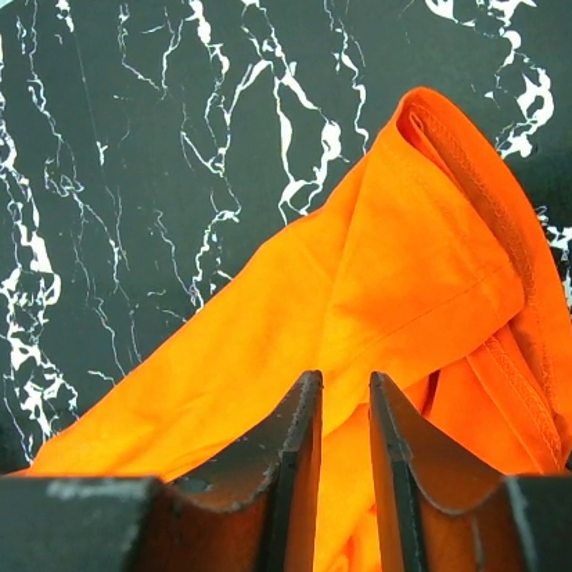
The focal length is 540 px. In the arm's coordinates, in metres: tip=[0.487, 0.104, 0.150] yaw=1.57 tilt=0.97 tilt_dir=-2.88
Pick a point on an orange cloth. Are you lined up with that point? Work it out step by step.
Orange cloth: pixel (418, 274)
Where the gripper would land if lowered vertically: (425, 369)
Error right in the picture ≈ -0.003 m
Error up in the picture ≈ 0.043 m
Picture right, in the arm's axes = (cos(yaw), sin(yaw)) = (cos(1.57), sin(1.57)) = (0.001, 1.000)
Picture up, in the arm's axes = (-sin(yaw), cos(yaw)) = (-1.000, 0.001)
Move = error right × picture right + error up × picture up = -0.003 × (0.001, 1.000) + 0.043 × (-1.000, 0.001) = (-0.043, -0.003) m
Target = tip + move = (0.487, 0.104) + (-0.043, -0.003) = (0.444, 0.101) m
Length of the move = √((-0.043)² + (-0.003)²) = 0.043 m
Lined up (within 0.02 m)? 0.043 ≥ 0.02, so no
